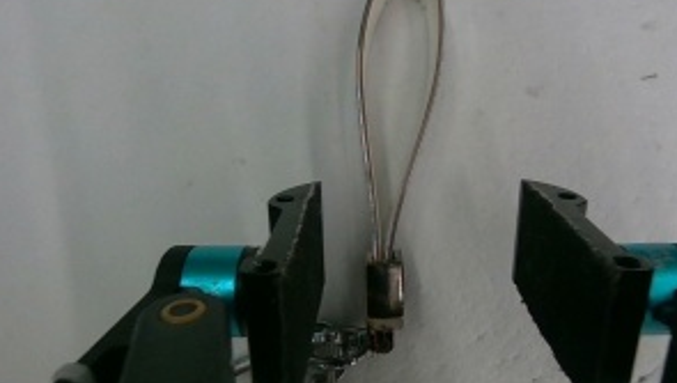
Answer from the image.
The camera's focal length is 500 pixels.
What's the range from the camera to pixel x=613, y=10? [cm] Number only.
13.9
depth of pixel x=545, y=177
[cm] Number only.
13.3
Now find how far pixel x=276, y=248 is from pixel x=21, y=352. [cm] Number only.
9.5
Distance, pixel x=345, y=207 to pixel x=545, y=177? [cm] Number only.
5.5
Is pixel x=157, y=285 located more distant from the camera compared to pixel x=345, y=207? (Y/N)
N
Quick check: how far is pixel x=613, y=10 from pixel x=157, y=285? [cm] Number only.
14.0
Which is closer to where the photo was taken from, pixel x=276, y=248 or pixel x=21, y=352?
pixel x=276, y=248
